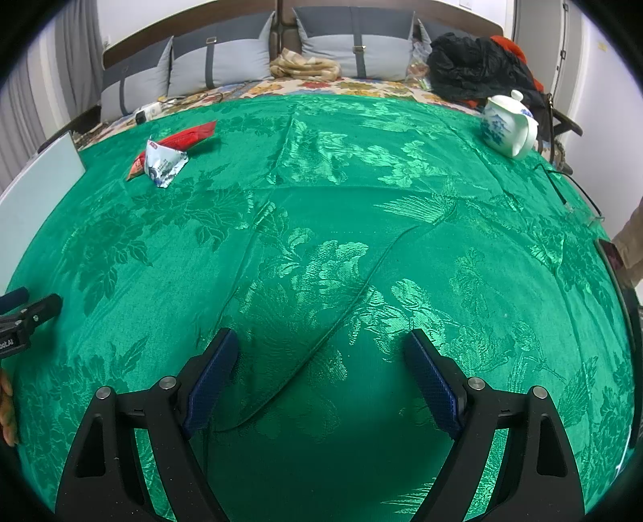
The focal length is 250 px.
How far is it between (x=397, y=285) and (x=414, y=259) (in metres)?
0.02

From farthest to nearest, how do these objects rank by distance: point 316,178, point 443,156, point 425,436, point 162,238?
1. point 443,156
2. point 316,178
3. point 162,238
4. point 425,436

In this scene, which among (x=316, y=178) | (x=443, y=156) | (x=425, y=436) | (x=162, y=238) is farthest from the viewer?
(x=443, y=156)

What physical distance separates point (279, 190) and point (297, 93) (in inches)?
26.81

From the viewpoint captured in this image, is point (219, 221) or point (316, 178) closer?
point (219, 221)

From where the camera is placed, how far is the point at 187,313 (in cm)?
12.5

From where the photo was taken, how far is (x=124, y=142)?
0.35m

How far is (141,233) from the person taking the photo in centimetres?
17.0

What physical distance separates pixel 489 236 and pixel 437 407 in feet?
0.48

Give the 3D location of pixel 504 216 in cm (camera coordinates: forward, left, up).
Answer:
(17.5, -16.8, 4.5)

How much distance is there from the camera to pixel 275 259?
0.15m

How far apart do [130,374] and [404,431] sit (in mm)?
145

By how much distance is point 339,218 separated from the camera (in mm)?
169

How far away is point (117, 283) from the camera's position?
0.14 m

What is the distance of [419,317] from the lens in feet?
0.40

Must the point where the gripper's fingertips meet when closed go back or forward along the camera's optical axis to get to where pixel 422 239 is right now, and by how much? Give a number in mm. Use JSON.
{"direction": "forward", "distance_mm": 27}

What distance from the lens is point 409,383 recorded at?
0.335ft

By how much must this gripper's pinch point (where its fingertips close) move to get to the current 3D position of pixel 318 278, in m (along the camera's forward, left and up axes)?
(0.010, 0.001, 0.030)

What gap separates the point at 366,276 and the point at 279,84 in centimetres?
98.9

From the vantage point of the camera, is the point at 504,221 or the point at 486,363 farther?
the point at 504,221

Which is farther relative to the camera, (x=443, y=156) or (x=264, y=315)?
(x=443, y=156)

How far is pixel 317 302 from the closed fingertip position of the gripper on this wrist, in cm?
1.8

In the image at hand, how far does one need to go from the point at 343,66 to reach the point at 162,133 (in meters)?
0.92

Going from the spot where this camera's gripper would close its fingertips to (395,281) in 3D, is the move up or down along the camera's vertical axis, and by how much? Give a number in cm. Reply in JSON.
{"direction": "up", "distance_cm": 2.8}

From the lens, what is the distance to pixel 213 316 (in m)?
0.12

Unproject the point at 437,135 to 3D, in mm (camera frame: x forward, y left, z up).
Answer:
(278, -163, 179)

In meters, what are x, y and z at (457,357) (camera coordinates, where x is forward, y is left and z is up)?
(0.108, -0.072, -0.047)
